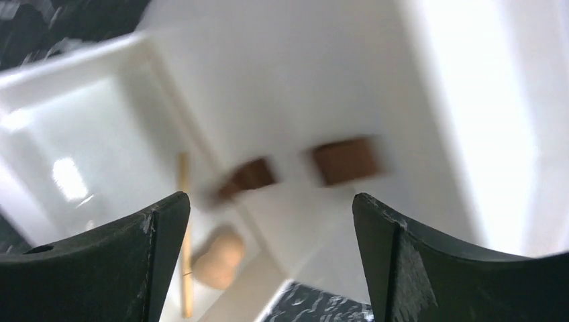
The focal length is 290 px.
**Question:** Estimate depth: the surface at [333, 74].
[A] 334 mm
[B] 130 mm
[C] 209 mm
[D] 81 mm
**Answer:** B

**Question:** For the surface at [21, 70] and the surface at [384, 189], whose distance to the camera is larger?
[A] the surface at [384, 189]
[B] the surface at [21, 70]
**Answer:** B

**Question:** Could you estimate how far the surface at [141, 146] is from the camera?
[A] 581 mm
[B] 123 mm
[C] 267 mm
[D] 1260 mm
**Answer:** C

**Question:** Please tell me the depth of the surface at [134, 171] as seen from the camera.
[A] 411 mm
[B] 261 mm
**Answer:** B

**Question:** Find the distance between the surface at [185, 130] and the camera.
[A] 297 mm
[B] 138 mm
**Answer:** A

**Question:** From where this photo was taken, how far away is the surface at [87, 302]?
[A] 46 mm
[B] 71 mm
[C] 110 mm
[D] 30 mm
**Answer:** B

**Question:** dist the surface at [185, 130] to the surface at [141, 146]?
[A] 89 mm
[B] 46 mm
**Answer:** B

